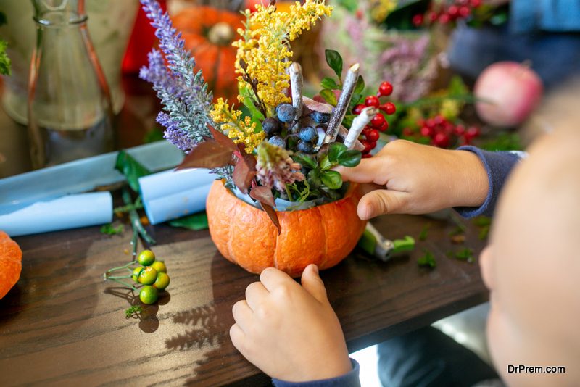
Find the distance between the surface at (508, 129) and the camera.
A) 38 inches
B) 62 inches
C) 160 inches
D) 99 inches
A

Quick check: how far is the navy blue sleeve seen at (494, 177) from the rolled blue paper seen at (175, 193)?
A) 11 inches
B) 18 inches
A

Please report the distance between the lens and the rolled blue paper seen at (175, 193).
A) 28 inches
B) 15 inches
A

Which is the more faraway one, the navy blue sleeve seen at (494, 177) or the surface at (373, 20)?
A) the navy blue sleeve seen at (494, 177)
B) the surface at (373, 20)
B

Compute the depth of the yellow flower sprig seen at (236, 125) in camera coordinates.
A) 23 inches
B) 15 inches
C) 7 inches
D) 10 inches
A

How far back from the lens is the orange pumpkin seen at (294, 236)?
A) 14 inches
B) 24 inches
B

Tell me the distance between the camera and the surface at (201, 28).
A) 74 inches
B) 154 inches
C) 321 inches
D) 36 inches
D

